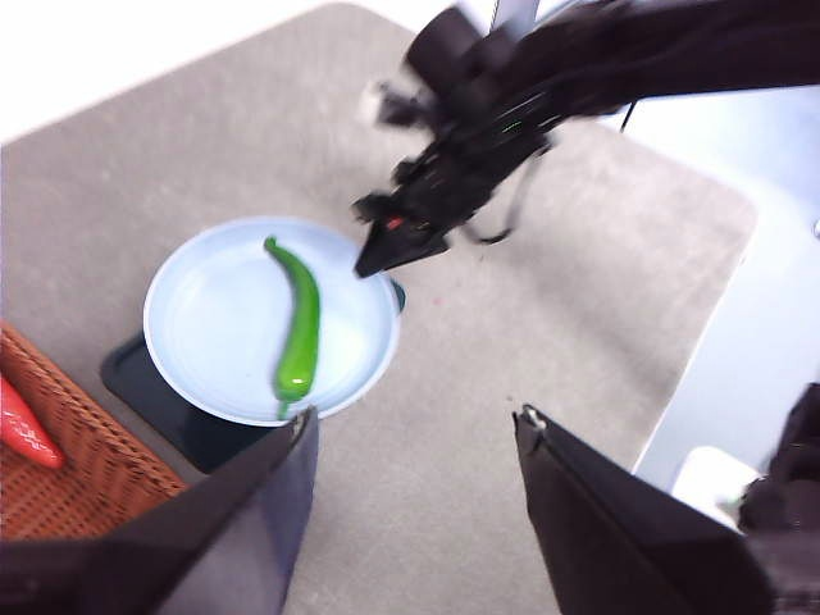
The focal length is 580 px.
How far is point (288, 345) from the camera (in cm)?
48.8
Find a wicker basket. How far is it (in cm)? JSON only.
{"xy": [112, 479], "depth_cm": 43.3}
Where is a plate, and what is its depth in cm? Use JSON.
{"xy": [221, 297], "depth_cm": 51.4}
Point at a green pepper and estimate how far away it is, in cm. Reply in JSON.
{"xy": [297, 361], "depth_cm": 47.6}
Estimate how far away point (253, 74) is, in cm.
85.3
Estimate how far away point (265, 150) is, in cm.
75.4
